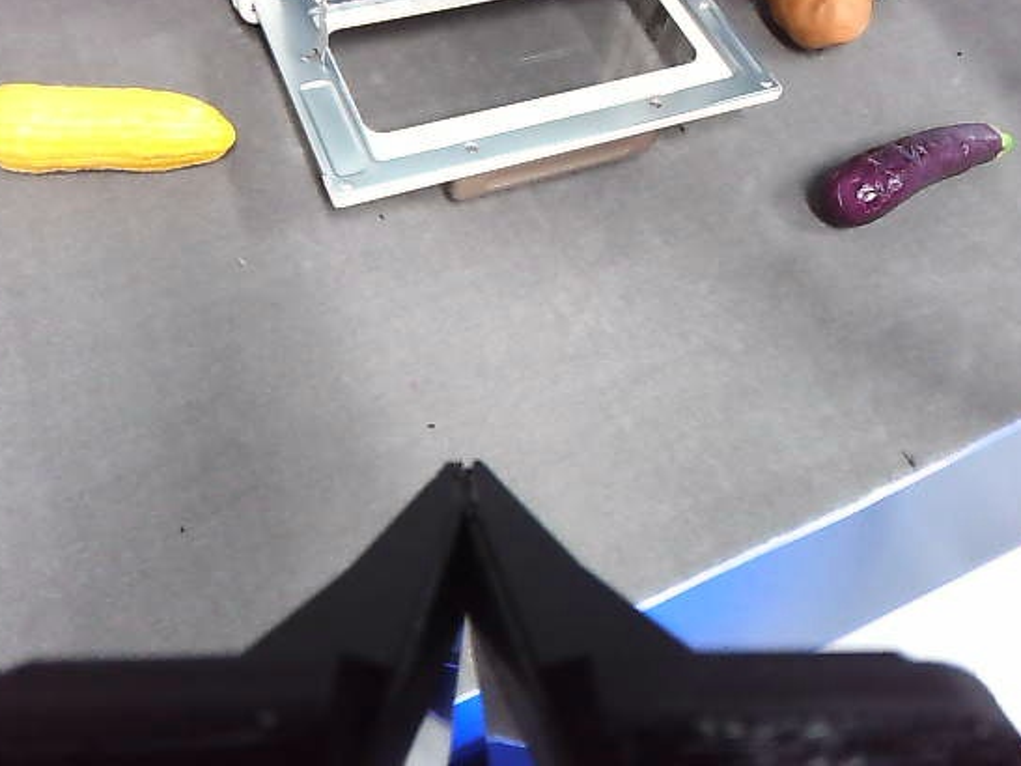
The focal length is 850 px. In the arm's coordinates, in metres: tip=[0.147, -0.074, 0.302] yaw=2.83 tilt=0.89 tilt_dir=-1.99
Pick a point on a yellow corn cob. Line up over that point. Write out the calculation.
Yellow corn cob: at (32, 129)
Going straight down, the gripper lands at: (388, 720)
Offset right in the picture: about -0.203 m
Offset up in the picture: about 0.284 m
Picture right, in the arm's axes = (cos(yaw), sin(yaw)) = (cos(2.83), sin(2.83)) = (-0.952, 0.307)
Picture up, in the arm's axes = (-sin(yaw), cos(yaw)) = (-0.307, -0.952)
Move = offset right * picture right + offset up * picture up = -0.203 * (-0.952, 0.307) + 0.284 * (-0.307, -0.952) = (0.106, -0.333) m
New position = tip + move = (0.147, -0.074) + (0.106, -0.333) = (0.253, -0.407) m
Length of the move = sqrt(0.106^2 + (-0.333)^2) = 0.349 m
Lined up before moving (within 0.02 m)? 0.349 >= 0.02, so no
